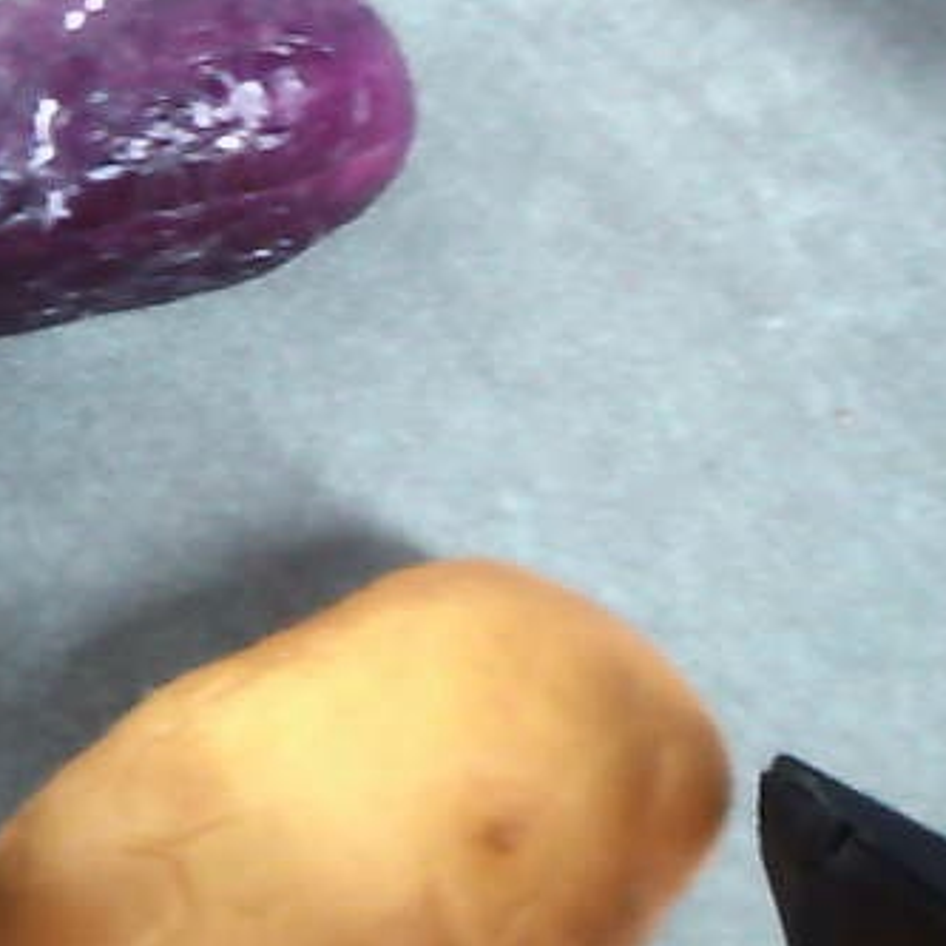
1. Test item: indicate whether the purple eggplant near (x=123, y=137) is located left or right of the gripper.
My answer: left.
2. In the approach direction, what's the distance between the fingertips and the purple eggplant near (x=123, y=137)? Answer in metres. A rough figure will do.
0.06 metres forward.
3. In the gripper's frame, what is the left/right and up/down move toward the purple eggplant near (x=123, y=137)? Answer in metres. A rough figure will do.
Move 0.03 metres left and 0.06 metres up.
